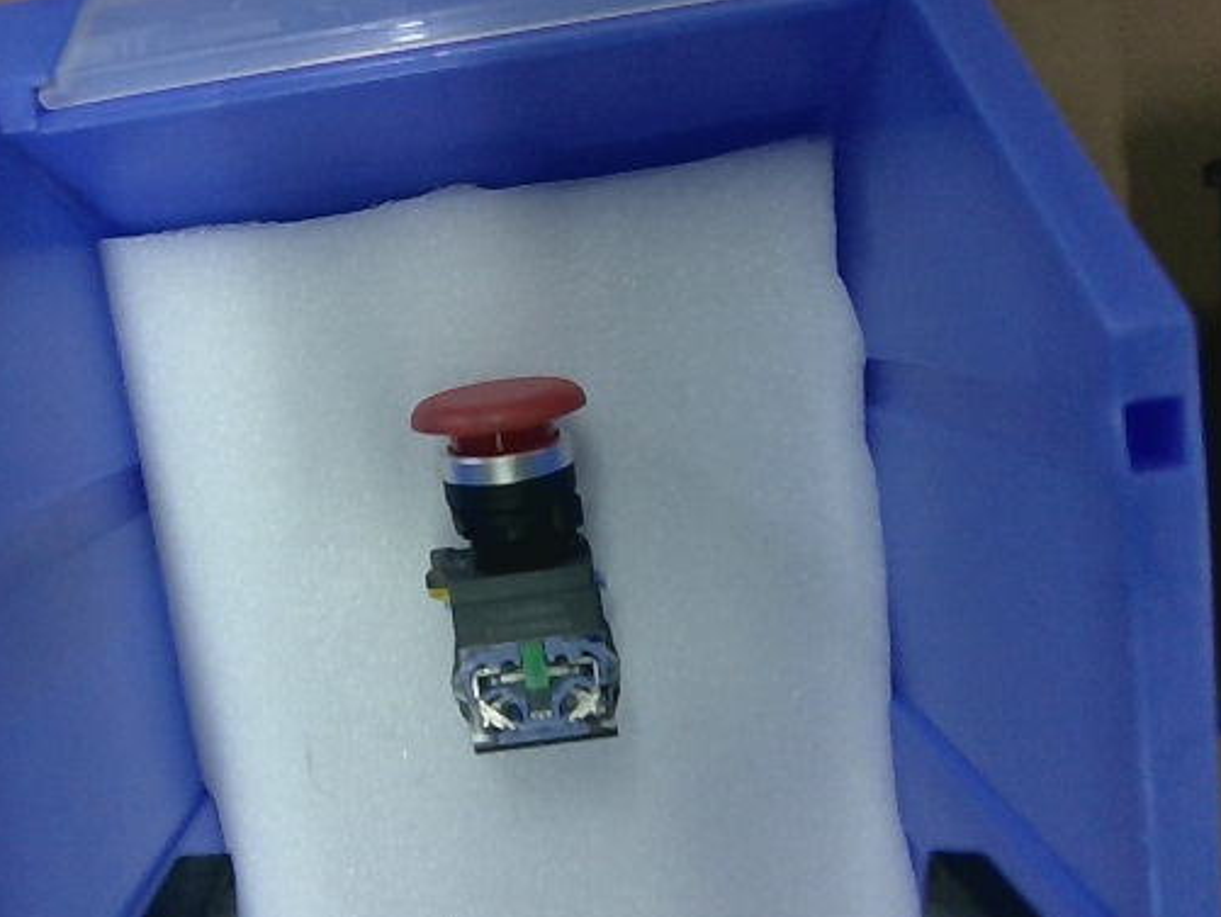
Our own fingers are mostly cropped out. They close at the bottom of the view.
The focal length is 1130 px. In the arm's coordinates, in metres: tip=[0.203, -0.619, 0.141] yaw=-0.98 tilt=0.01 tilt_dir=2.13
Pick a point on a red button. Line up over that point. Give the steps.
Red button: pixel (504, 417)
Where the gripper would land: (567, 688)
Error right in the picture ≈ -0.012 m
Error up in the picture ≈ 0.061 m
Picture right, in the arm's axes = (cos(yaw), sin(yaw)) = (cos(-0.98), sin(-0.98)) = (0.557, -0.830)
Picture up, in the arm's axes = (-sin(yaw), cos(yaw)) = (0.830, 0.557)
Move = error right × picture right + error up × picture up = -0.012 × (0.557, -0.830) + 0.061 × (0.830, 0.557) = (0.044, 0.044) m
New position = tip + move = (0.203, -0.619) + (0.044, 0.044) = (0.247, -0.575) m
Length of the move = √(0.044² + 0.044²) = 0.062 m
Lined up before moving (within 0.02 m)? 0.062 ≥ 0.02, so no
